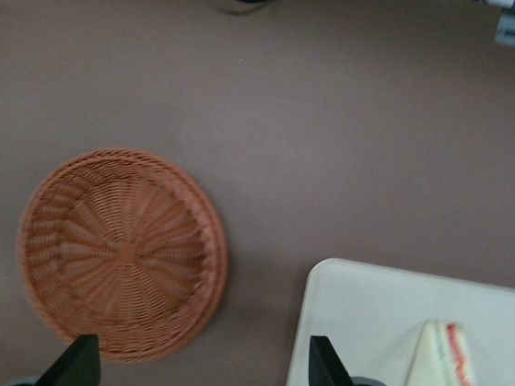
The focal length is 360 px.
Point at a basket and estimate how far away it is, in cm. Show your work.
Pixel: (123, 248)
Opposite edges: (26, 207), (219, 299)
Span in pixels = √((219 - 26)² + (299 - 207)²) = 214 px
Real span ≈ 29.2 cm
Depth = focal length × real span / span in pixels = 360 × 29.2 / 214 = 49.1 cm
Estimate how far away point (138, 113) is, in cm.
52.0
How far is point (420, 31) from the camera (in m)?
0.479
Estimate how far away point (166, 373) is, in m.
0.543
